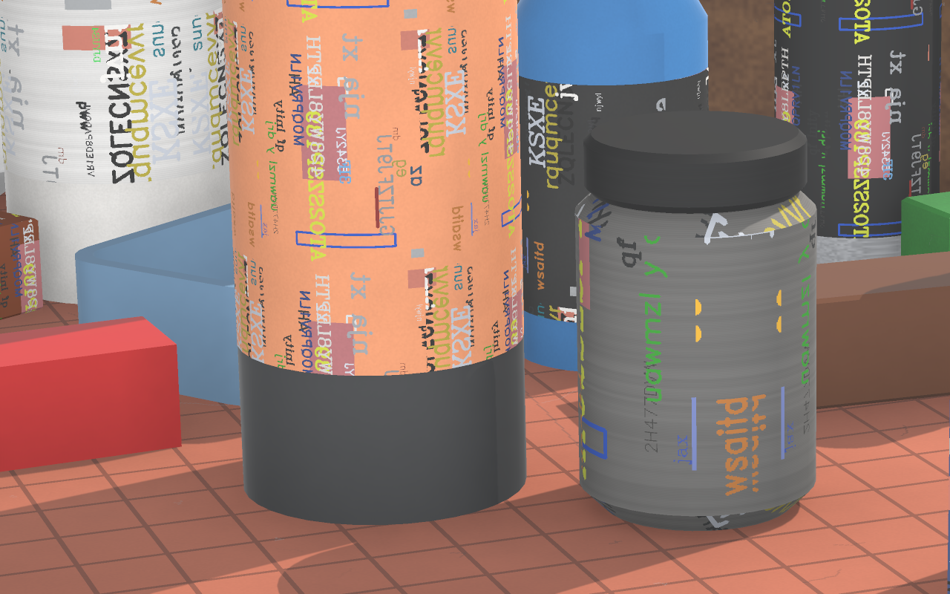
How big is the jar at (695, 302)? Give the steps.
True size ≈ 10.9 cm
Opposite edges: (695, 111), (695, 530)
Size in pixels = 530 - 111 = 419 px
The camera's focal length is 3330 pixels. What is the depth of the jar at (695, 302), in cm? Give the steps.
Distance = focal length * true size / size in pixels = 3330 * 10.9 / 419 = 86.6 cm
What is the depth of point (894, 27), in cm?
106.1
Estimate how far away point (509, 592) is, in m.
0.807
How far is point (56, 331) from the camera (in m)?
0.936
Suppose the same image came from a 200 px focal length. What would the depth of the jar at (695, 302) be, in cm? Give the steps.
Distance = focal length * true size / size in pixels = 200 * 10.9 / 419 = 5.2 cm
